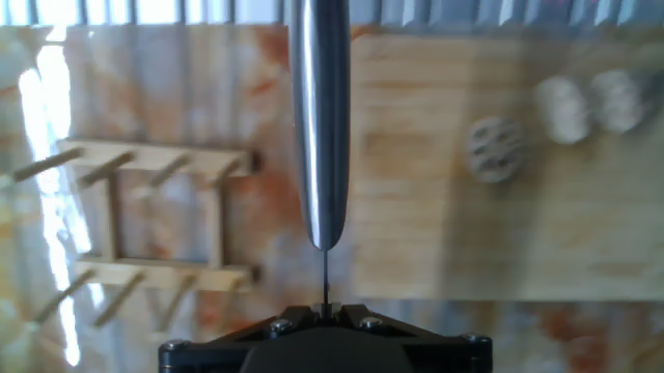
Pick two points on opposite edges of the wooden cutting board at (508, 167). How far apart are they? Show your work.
True size ≈ 23.0 cm
Opposite edges: (506, 299), (510, 40)
Size in pixels = sqrt((510 - 506)^2 + (299 - 40)^2) = 259 px
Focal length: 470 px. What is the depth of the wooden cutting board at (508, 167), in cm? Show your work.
Depth = focal length * true size / size in pixels = 470 * 23.0 / 259 = 41.7 cm
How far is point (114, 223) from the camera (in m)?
0.424
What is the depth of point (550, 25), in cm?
38.7
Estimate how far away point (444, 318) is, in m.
0.459
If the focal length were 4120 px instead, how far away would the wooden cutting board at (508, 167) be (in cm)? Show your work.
Depth = focal length * true size / size in pixels = 4120 * 23.0 / 259 = 365.9 cm
